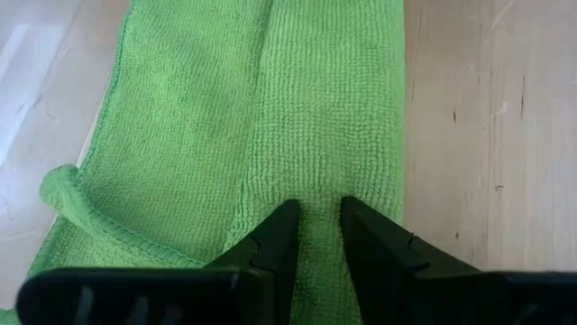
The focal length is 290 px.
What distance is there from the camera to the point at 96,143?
138mm

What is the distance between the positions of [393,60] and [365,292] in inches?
3.38

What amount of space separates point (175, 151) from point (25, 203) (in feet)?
0.27

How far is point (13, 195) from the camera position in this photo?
143 mm

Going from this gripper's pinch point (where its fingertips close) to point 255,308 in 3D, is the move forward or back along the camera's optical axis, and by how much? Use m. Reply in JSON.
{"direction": "back", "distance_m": 0.065}

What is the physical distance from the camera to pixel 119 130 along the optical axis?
0.14 m

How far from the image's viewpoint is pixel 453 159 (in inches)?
4.06

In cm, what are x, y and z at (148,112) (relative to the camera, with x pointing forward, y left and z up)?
(14.1, 6.9, 2.6)

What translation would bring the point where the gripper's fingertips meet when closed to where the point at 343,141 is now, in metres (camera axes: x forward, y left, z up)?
(0.001, -0.010, 0.028)

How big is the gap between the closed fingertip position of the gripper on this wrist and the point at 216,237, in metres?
0.04

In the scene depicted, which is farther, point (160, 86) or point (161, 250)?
point (160, 86)

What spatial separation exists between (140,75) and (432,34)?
0.14m

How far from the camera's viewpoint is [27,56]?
16.7 centimetres

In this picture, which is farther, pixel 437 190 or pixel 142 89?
pixel 142 89

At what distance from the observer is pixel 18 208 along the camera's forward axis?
0.14 m

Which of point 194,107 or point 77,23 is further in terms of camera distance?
point 77,23

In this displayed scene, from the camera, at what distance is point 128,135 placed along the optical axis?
0.14 m

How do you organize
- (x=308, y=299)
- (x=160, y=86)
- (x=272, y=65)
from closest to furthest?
(x=308, y=299), (x=272, y=65), (x=160, y=86)

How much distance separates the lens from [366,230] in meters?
0.08

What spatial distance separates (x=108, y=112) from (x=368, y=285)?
0.14 m

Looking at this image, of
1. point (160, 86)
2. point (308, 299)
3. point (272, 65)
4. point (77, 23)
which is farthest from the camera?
point (77, 23)

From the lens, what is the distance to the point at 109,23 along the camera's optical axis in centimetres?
16.5

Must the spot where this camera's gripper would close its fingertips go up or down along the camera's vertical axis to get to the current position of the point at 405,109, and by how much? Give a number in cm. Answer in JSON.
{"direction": "up", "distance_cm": 4.1}

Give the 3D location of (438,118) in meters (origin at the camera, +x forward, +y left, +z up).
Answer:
(0.108, -0.055, 0.017)

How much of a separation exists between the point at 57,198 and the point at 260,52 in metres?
0.11

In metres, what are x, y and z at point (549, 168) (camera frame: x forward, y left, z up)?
(0.096, -0.086, -0.001)

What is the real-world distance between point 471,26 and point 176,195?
0.465 feet
